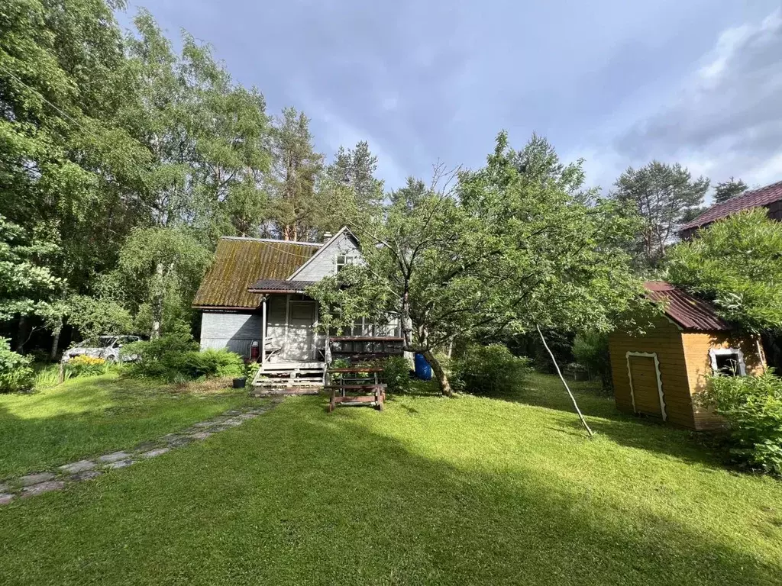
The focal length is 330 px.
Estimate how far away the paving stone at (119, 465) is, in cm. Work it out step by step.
Opposite edges: (108, 466), (133, 461)
Physical span ≈ 38.0 cm
Apparent span = √((133 − 108)² + (466 − 461)²) = 25 px
Distance from the camera = focal length × physical span / apparent span = 330 × 38.0 / 25 = 501.6 cm
